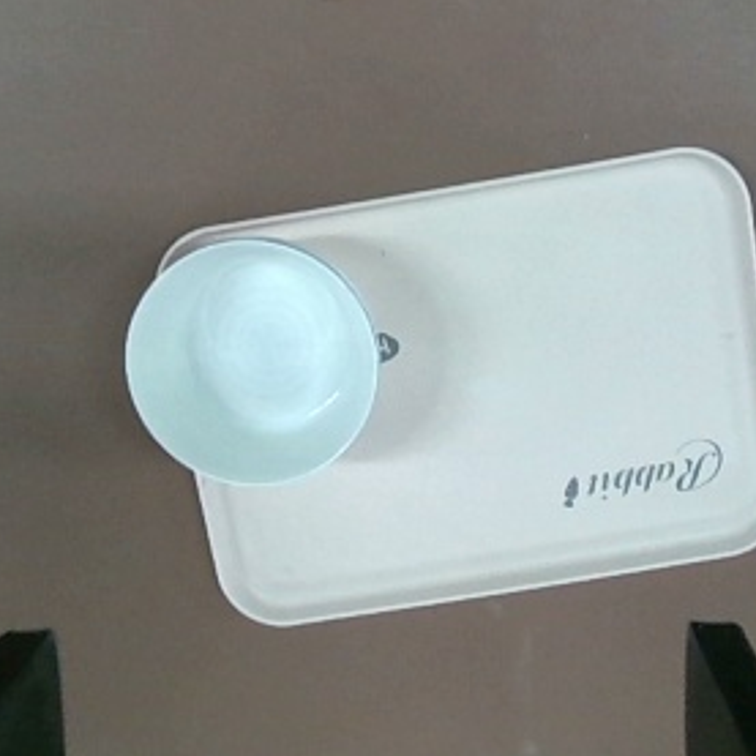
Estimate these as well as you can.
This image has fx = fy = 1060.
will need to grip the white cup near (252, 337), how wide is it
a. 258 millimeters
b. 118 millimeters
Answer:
b
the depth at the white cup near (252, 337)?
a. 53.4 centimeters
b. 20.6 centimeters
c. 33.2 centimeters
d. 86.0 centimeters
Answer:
a
